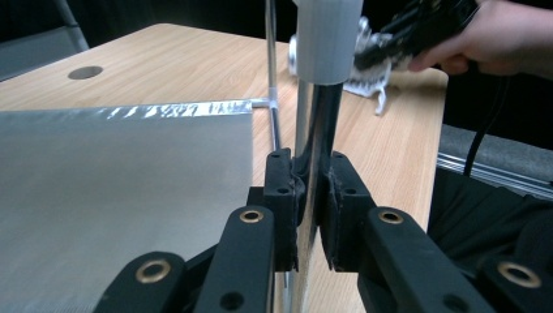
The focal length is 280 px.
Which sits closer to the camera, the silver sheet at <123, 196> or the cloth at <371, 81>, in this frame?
silver sheet
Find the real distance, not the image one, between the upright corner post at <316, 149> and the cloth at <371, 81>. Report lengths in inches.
12.6
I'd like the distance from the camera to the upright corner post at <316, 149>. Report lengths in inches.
3.3
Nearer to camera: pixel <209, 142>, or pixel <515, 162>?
pixel <209, 142>
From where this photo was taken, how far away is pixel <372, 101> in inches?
14.6
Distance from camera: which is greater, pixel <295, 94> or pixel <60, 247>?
pixel <295, 94>
